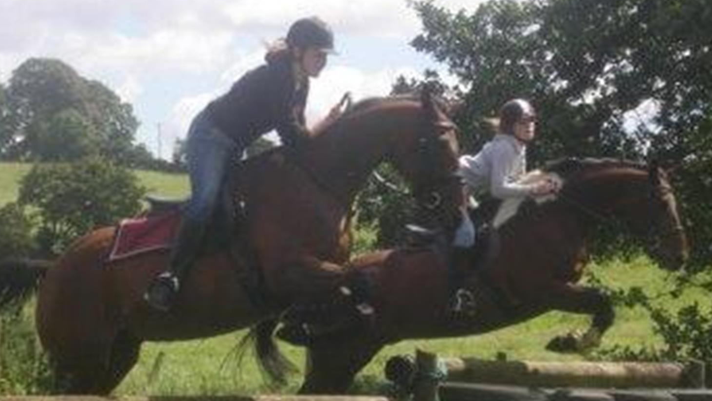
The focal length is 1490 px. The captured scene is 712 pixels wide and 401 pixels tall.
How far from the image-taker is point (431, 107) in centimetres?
948

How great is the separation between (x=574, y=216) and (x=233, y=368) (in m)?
10.5

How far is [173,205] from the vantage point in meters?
9.58

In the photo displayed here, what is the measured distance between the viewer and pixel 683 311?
2167cm

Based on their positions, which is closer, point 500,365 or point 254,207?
point 254,207

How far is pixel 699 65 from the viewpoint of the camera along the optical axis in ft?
70.6

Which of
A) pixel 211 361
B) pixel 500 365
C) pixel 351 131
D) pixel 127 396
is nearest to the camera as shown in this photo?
pixel 127 396

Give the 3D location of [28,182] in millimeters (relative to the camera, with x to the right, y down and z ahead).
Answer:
(-11468, -612, 52565)

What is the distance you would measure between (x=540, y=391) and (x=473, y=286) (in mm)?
1345

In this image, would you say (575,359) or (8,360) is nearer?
(8,360)

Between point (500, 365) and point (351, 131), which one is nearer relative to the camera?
point (351, 131)

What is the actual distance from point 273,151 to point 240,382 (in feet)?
31.6

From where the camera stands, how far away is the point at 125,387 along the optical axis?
16.3 meters

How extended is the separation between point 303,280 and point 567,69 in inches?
564

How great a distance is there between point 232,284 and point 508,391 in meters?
2.33

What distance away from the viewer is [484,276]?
1182cm

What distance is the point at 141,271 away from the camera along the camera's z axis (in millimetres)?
9269

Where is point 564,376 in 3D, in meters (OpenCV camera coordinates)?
(1.64, 1.38, 11.67)

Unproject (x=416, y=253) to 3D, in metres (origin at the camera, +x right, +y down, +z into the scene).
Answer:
(0.49, 0.42, 11.93)

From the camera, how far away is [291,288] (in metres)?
8.64

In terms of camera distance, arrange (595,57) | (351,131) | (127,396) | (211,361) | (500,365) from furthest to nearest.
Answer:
(211,361) > (595,57) > (500,365) > (351,131) > (127,396)

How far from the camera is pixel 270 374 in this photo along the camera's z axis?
1032 centimetres

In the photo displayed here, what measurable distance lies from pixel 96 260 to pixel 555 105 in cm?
1344
